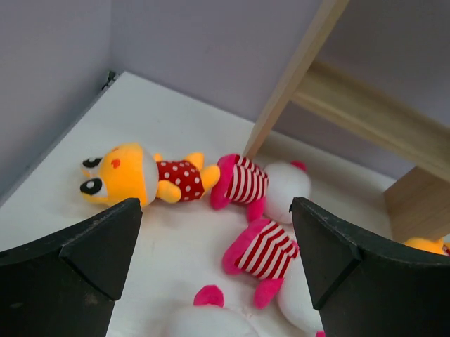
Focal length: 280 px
Does a rightward nudge carry the yellow toy at (x=127, y=172) toward the centre or away from the centre of the image?

Toward the centre.

In the image, which direction should the white toy at (x=290, y=182) be nudged to increase its distance from the yellow toy at (x=127, y=172), left or right?

Right.

